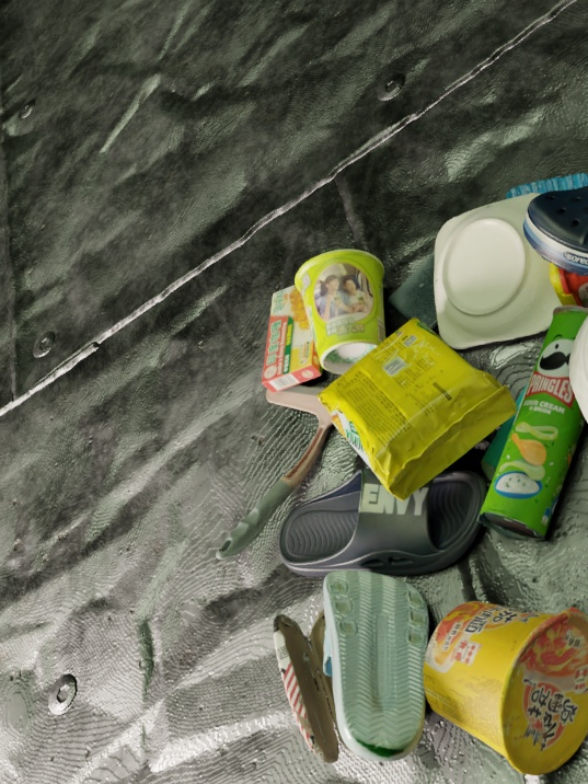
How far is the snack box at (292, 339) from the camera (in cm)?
129.3
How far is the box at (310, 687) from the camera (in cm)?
101.1
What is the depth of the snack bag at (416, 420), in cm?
106.6
